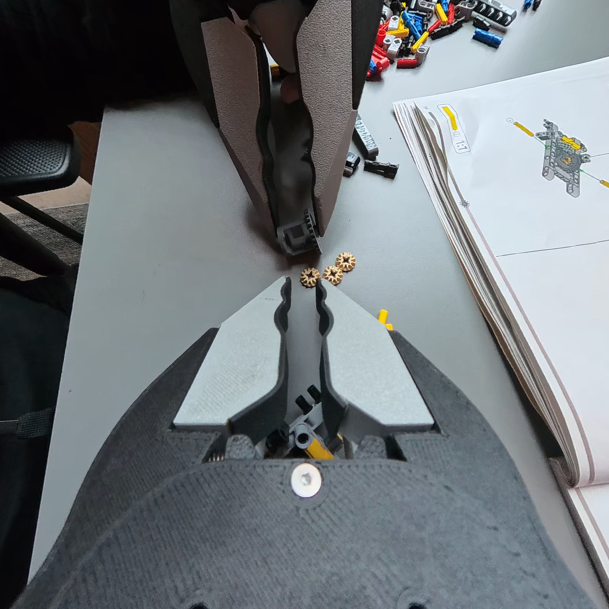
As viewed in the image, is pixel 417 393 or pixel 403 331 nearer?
pixel 417 393

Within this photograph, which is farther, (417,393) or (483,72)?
(483,72)

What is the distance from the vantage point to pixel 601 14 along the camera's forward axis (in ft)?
0.718

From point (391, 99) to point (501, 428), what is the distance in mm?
244

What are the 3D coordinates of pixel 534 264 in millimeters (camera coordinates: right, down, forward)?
(136, -24, 151)

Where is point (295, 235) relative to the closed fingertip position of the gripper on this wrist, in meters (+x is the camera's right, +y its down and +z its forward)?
(-0.005, -0.029, 0.005)

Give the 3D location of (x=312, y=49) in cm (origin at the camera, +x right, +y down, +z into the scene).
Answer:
(0.4, -11.6, 11.6)

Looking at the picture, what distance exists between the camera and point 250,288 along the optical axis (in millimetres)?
167

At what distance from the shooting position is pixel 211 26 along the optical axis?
11.8 cm

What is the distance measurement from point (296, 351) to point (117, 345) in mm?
113

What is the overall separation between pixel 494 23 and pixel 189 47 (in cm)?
27.0

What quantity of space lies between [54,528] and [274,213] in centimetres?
20.6

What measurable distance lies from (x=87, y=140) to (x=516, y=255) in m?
1.015

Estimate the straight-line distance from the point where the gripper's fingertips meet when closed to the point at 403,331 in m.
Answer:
0.067

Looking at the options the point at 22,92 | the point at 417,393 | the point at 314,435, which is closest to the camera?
the point at 417,393

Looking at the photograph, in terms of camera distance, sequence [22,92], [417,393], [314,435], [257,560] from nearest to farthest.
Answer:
[257,560], [417,393], [314,435], [22,92]

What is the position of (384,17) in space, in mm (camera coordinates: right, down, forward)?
(70, -252, 224)

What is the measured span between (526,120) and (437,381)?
0.763 ft

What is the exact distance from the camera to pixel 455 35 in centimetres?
22.2

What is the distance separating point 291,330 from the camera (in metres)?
0.158

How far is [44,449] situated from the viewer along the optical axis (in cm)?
17.3

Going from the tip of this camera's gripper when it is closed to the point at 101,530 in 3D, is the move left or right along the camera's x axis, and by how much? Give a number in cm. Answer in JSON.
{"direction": "left", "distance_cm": 3.6}

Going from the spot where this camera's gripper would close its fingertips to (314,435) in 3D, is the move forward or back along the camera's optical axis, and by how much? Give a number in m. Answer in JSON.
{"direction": "back", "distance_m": 0.024}

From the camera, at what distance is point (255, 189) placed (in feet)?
0.478

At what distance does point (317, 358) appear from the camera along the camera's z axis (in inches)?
5.98

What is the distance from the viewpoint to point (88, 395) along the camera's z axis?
0.500 feet

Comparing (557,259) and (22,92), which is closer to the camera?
(557,259)
